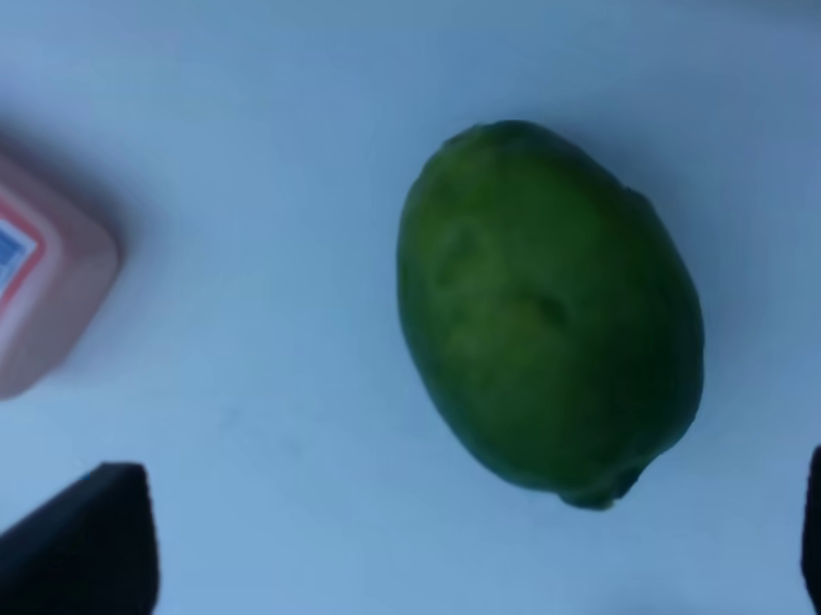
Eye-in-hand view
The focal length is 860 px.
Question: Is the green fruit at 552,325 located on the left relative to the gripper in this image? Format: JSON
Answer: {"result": false}

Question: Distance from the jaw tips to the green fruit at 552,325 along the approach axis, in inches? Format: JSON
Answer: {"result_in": 2.0}

